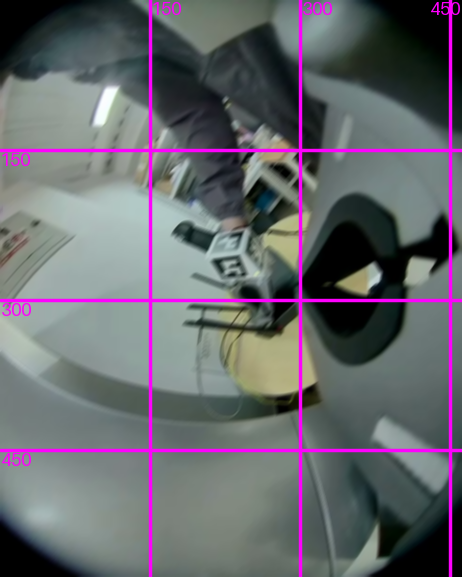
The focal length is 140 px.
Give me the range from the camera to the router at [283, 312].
The router at [283, 312] sits about 11.9 inches away.

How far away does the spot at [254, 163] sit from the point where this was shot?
43.5 inches.

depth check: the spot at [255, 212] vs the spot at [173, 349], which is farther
The spot at [255, 212] is deeper.

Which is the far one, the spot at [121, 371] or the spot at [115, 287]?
That's the spot at [115, 287].

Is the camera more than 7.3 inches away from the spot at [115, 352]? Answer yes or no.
Yes

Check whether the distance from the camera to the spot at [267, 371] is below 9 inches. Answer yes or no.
No

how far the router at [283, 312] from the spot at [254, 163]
Best guess: 59.3 inches.

